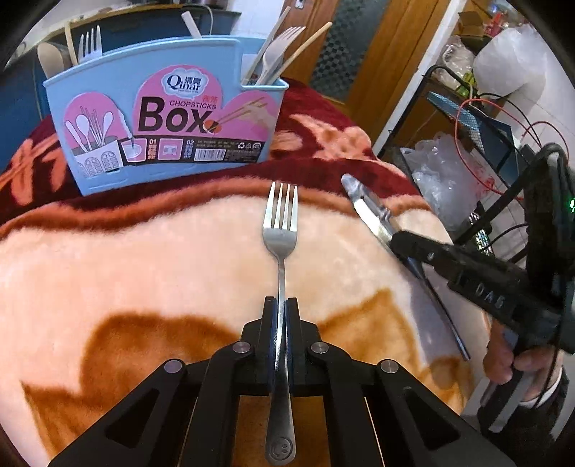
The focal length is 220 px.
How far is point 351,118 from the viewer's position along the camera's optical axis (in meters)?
1.24

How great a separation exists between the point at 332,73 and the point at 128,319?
4.804 ft

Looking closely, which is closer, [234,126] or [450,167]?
[234,126]

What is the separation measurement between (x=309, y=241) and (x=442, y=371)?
6.10 inches

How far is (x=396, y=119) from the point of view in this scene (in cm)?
111.1

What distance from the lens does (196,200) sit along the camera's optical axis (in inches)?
5.93

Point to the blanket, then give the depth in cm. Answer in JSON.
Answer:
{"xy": [143, 270], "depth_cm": 11.5}

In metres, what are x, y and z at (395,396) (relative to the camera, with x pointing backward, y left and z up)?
(-0.050, -0.035, -0.046)

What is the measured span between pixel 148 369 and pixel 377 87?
1530 mm

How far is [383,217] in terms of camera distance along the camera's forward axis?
17.7cm

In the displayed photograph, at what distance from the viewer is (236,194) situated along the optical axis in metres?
0.16

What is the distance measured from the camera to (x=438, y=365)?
12.5 centimetres

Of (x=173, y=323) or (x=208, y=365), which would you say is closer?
(x=208, y=365)

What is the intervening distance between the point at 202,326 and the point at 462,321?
8.74 inches

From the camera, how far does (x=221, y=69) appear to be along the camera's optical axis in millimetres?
106

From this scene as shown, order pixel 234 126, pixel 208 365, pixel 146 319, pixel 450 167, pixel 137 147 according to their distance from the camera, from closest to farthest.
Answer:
pixel 208 365 → pixel 146 319 → pixel 137 147 → pixel 234 126 → pixel 450 167

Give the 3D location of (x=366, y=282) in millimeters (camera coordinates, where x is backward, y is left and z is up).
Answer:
(-151, -60, -27)

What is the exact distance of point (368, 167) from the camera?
0.24 metres
